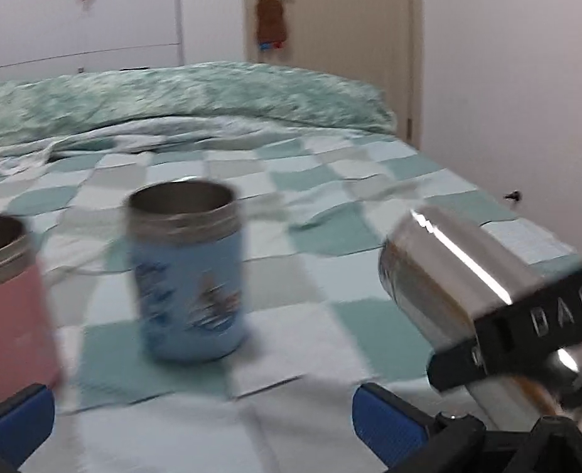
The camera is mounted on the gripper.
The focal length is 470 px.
- Check which of the blue cup seen at (x=185, y=274) and the rumpled green quilt seen at (x=107, y=117) is farther from the camera.
Options: the blue cup | the rumpled green quilt
- the rumpled green quilt
- Quick one: depth of the steel cup seen at (x=452, y=286)?
Options: 447 mm | 209 mm
- 209 mm
- Can you measure the steel cup seen at (x=452, y=286) to the blue cup seen at (x=185, y=274)?
Options: 83 mm | 158 mm
- 158 mm
- Distance from camera to the point at (x=150, y=277): does it exceed 500 mm?
Options: No | Yes
- No
- camera to the point at (x=343, y=393) distance pls
Options: 166 mm | 782 mm | 466 mm | 278 mm
- 278 mm
